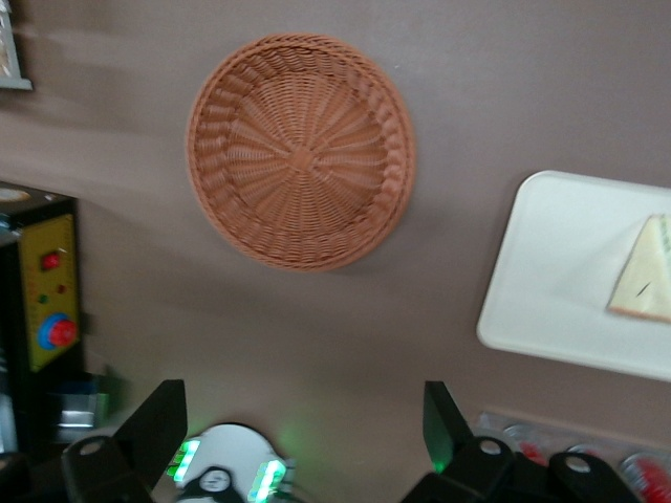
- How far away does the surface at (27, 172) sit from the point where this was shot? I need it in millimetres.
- Around 627mm
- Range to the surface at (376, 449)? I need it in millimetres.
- Around 714mm
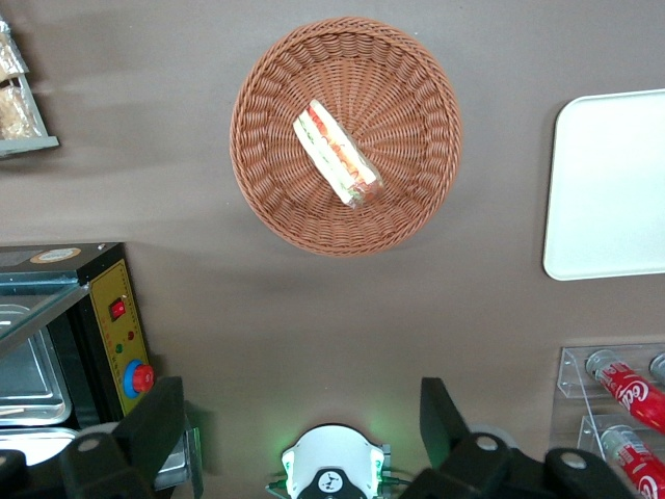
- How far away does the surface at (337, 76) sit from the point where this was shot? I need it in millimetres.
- Around 526mm
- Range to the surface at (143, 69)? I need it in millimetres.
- Around 536mm
